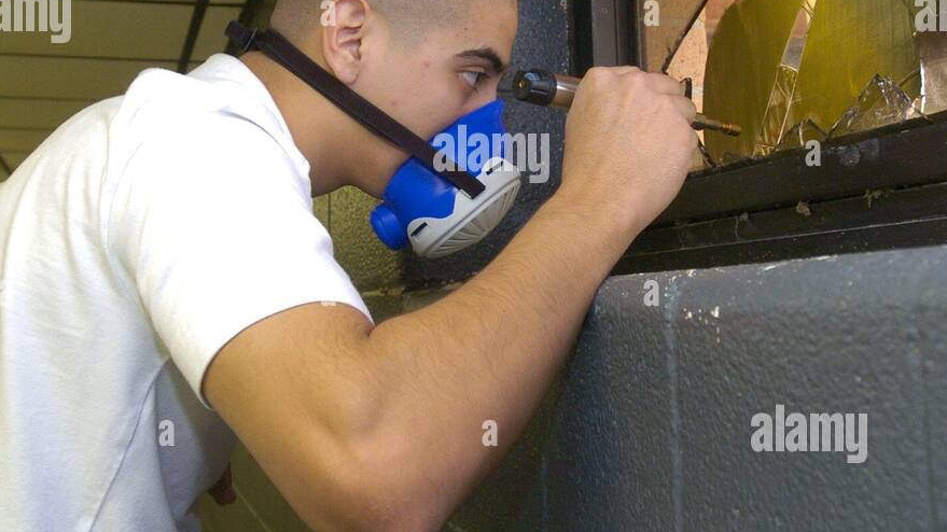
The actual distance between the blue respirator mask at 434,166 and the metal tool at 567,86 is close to fourteen centimetres.
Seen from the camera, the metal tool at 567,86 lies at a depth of one hundred centimetres.
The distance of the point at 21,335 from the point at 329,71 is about thirty-two centimetres.
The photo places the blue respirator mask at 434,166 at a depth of one hundred six centimetres.
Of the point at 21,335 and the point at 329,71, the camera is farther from the point at 329,71.
